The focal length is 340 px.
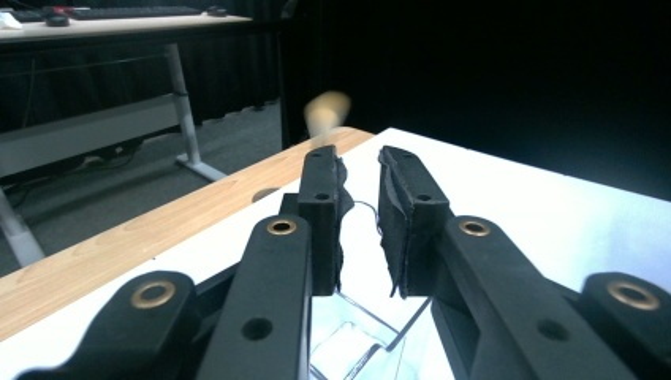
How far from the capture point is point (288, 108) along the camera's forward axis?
4.658 ft

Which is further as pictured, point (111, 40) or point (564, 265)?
point (111, 40)

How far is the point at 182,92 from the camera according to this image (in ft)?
4.973

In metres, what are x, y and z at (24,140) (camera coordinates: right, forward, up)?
(-1.116, 1.224, 0.181)

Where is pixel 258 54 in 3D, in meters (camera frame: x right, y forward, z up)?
(-0.535, 2.384, 0.944)

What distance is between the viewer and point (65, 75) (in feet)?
4.989

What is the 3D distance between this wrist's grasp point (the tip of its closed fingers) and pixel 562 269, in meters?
0.278

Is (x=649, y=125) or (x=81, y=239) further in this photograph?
(x=81, y=239)

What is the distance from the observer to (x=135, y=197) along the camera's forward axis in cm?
156.1

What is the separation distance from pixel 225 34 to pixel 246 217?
0.913m

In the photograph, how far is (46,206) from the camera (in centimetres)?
147.9

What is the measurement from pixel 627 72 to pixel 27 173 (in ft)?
7.411

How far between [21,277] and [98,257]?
55 mm

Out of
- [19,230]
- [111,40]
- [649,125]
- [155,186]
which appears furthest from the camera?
[155,186]

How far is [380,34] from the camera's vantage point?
107.8cm

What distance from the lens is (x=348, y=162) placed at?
1.502ft

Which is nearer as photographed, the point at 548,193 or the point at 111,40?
the point at 548,193

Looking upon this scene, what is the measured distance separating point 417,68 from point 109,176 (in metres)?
1.564

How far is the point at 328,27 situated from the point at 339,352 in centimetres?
119.4

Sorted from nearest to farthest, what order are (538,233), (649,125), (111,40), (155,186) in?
(538,233) < (649,125) < (111,40) < (155,186)

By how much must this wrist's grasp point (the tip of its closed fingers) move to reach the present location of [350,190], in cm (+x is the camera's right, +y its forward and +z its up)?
(1.2, 28.8, -0.5)

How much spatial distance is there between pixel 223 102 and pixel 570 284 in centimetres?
232.7

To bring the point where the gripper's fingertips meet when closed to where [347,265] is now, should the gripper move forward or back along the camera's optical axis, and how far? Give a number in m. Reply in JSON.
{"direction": "forward", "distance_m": 0.185}

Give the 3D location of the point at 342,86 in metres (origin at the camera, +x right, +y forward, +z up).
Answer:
(0.025, 1.249, 0.378)

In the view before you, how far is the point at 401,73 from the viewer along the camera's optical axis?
3.484ft

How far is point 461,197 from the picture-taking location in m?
0.392

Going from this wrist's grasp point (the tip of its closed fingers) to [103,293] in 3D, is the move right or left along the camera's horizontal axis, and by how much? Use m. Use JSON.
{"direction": "left", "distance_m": 0.179}
